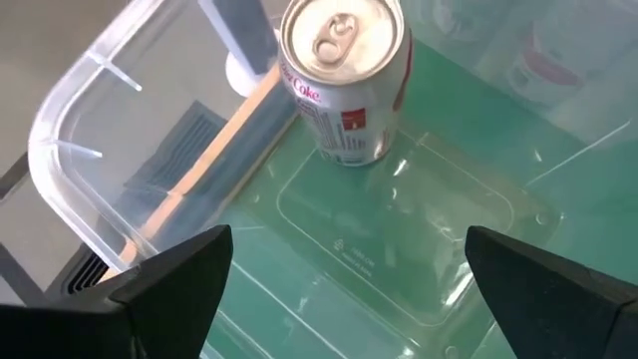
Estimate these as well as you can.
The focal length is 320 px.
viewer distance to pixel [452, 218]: 9in
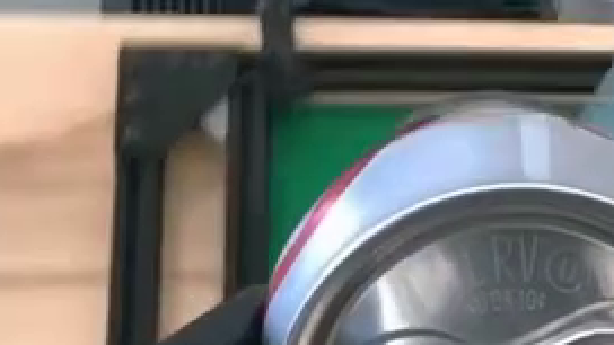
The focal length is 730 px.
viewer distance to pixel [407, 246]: 3in
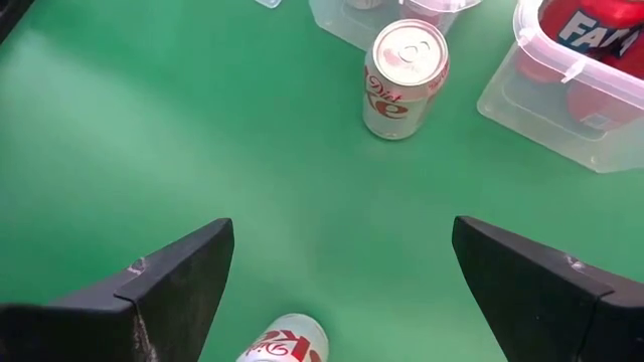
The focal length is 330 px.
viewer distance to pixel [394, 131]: 13in
